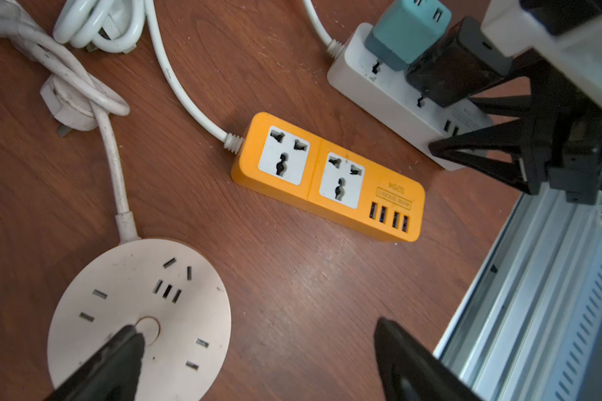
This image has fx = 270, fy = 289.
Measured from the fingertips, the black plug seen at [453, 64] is 22.2 cm away.
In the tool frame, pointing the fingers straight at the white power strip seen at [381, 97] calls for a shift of 10.4 cm right and 4.2 cm up.
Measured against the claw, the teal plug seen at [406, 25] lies right.
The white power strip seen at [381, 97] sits 23.2 cm from the camera.
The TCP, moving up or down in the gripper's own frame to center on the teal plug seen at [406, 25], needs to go 9.5 cm up.
